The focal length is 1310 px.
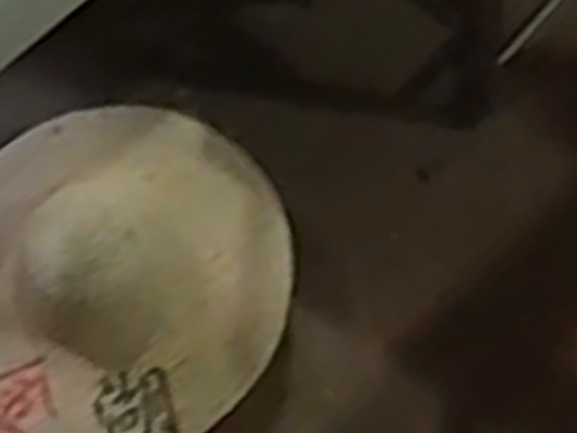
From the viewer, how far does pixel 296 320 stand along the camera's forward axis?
1.528 meters

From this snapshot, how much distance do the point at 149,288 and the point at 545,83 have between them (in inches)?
20.95

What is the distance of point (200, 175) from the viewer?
59.65 inches

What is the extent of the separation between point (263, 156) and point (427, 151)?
0.646 ft

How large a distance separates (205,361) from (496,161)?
42.4 centimetres

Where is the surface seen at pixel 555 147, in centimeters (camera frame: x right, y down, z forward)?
(32.1, -8.3, 156.3)

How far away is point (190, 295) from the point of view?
1480 mm

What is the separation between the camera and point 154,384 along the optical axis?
1.462m

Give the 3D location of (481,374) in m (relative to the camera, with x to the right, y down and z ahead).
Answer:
(0.224, 0.184, 1.516)

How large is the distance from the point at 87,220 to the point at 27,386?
0.696ft

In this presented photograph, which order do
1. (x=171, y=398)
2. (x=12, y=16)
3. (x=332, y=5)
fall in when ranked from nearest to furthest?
(x=12, y=16)
(x=171, y=398)
(x=332, y=5)

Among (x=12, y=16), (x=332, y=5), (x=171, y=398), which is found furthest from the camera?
(x=332, y=5)

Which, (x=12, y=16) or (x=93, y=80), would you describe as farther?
(x=93, y=80)

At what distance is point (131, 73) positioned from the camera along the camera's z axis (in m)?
1.725

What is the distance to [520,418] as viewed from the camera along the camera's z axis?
1503mm

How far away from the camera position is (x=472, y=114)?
1.591 meters

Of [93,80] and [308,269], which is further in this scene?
[93,80]

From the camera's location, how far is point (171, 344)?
1.471 meters

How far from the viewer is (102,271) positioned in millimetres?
1380

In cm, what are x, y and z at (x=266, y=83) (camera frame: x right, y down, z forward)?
(-2.8, -17.2, 170.6)

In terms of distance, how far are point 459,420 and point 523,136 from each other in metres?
0.350

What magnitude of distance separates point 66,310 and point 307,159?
13.77 inches

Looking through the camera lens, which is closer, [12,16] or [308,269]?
[12,16]
